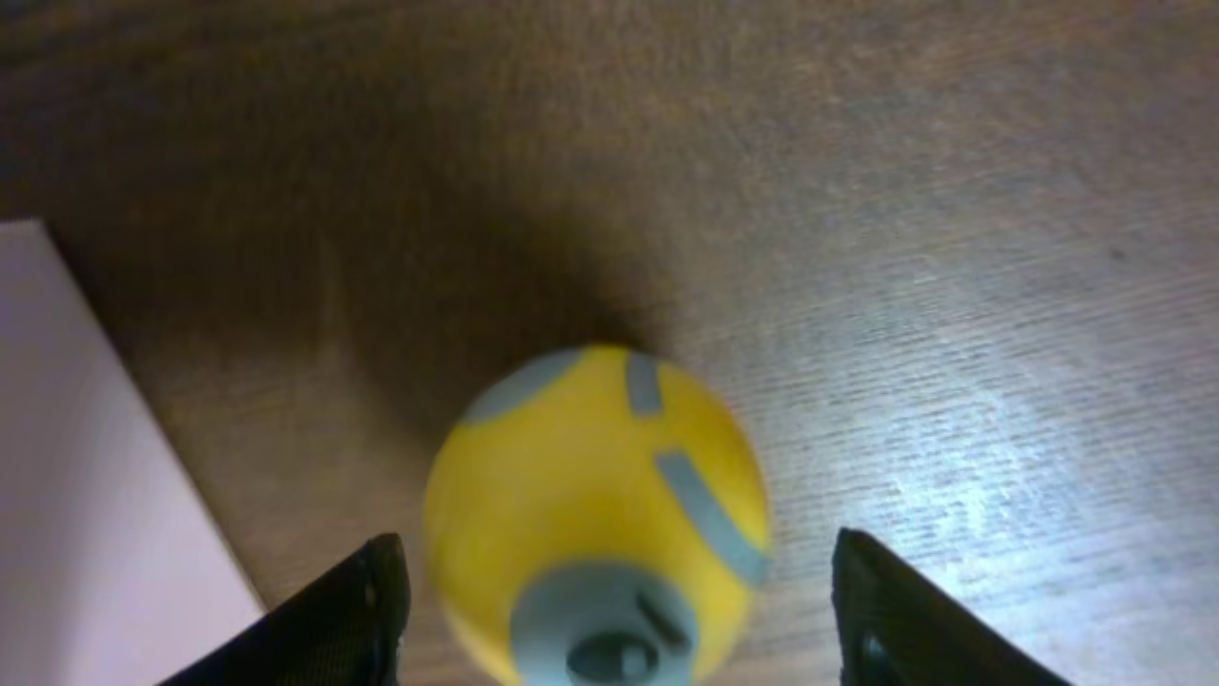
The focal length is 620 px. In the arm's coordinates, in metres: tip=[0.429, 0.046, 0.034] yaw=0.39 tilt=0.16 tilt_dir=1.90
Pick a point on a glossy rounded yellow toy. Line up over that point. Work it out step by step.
Glossy rounded yellow toy: pixel (599, 530)
Going straight down, the gripper lands at: (602, 567)
Error right in the image ~ 0.000 m
Error up in the image ~ 0.014 m
Image right, in the arm's axes = (cos(yaw), sin(yaw)) = (cos(0.39), sin(0.39)) = (0.925, 0.380)
Image up, in the arm's axes = (-sin(yaw), cos(yaw)) = (-0.380, 0.925)
Move = error right * image right + error up * image up = 0.000 * (0.925, 0.380) + 0.014 * (-0.380, 0.925) = (-0.005, 0.013) m
Goal = tip + move = (0.429, 0.046) + (-0.005, 0.013) = (0.424, 0.059) m
Length of the move = sqrt((-0.005)**2 + 0.013**2) = 0.014 m
Lined up before the move (within 0.02 m)? 0.014 < 0.02, so yes
